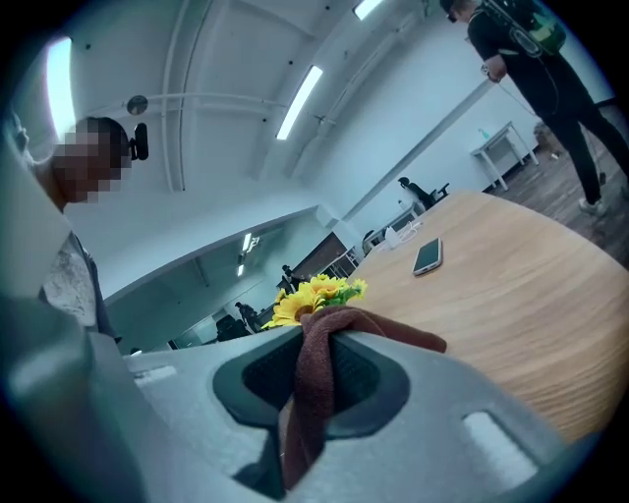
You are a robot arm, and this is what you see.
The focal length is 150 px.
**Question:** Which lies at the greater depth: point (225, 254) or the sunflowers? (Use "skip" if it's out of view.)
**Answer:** point (225, 254)

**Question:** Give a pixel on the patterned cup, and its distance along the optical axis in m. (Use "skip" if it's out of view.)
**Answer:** skip

